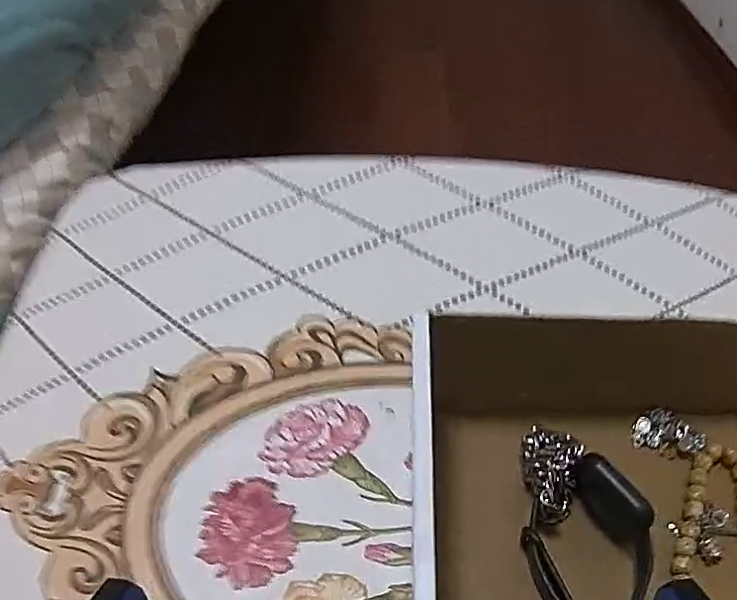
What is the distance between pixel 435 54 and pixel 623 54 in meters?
0.50

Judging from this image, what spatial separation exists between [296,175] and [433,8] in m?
1.38

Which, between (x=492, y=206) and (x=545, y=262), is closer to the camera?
(x=545, y=262)

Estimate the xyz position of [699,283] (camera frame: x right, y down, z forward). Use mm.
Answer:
(191, -16, 316)

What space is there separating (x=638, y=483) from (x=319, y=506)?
0.14m

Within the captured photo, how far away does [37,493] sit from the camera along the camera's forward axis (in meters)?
0.25

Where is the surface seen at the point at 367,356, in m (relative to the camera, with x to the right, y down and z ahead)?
(0.000, 0.027, 0.289)

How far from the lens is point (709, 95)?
129.1cm

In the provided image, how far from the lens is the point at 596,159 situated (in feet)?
3.59

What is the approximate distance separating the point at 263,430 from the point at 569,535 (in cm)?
14.2

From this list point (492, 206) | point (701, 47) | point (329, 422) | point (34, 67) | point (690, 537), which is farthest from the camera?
point (701, 47)

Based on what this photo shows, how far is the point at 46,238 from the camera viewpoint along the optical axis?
0.36 metres

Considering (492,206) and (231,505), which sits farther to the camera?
(492,206)

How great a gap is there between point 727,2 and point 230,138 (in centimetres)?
126.3

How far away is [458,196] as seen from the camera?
361 millimetres

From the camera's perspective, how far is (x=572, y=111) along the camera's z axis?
1201mm

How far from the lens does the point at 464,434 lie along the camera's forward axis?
25.9 centimetres

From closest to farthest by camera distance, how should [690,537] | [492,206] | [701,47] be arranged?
1. [690,537]
2. [492,206]
3. [701,47]

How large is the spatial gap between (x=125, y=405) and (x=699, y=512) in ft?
0.89

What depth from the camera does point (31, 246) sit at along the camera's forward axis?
15.18 inches

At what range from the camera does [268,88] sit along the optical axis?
127.0 cm

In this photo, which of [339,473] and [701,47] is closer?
[339,473]

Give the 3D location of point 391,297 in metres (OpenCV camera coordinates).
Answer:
(0.012, -0.001, 0.313)
